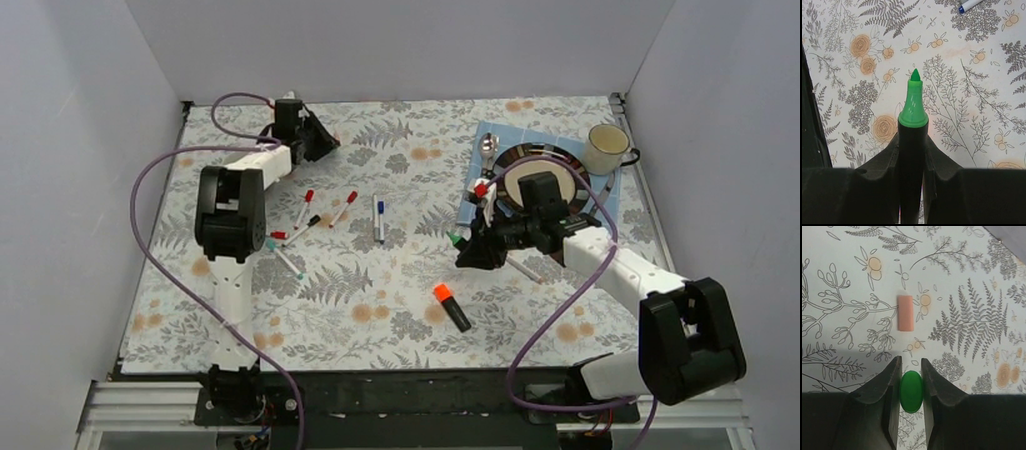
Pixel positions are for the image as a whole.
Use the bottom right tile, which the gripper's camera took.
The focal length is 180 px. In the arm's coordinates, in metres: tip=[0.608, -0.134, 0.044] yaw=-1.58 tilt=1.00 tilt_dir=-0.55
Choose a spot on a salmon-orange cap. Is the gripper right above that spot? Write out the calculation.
Salmon-orange cap: pixel (906, 312)
Going straight down, the gripper lands at: (897, 358)
Offset right in the picture ≈ 0.003 m
Offset up in the picture ≈ 0.040 m
Picture right, in the arm's axes = (cos(yaw), sin(yaw)) = (cos(-1.58), sin(-1.58)) = (-0.009, -1.000)
Picture up, in the arm's axes = (-sin(yaw), cos(yaw)) = (1.000, -0.009)
Move = offset right × picture right + offset up × picture up = 0.003 × (-0.009, -1.000) + 0.040 × (1.000, -0.009) = (0.040, -0.003) m
New position = tip + move = (0.608, -0.134) + (0.040, -0.003) = (0.648, -0.137) m
Distance to move = √(0.040² + (-0.003)²) = 0.040 m
Lined up (within 0.02 m)? 0.040 ≥ 0.02, so no
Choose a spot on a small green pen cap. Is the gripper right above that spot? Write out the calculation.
Small green pen cap: pixel (911, 391)
Going straight down, the gripper lands at: (897, 358)
Offset right in the picture ≈ -0.025 m, ignoring height (the point only appears right of the landing spot because of the viewpoint)
Offset up in the picture ≈ -0.010 m
Picture right, in the arm's axes = (cos(yaw), sin(yaw)) = (cos(-1.58), sin(-1.58)) = (-0.009, -1.000)
Picture up, in the arm's axes = (-sin(yaw), cos(yaw)) = (1.000, -0.009)
Move = offset right × picture right + offset up × picture up = -0.025 × (-0.009, -1.000) + (-0.010) × (1.000, -0.009) = (-0.010, 0.025) m
New position = tip + move = (0.608, -0.134) + (-0.010, 0.025) = (0.598, -0.109) m
Distance to move = √((-0.010)² + 0.025²) = 0.027 m
Lined up (within 0.02 m)? 0.027 ≥ 0.02, so no
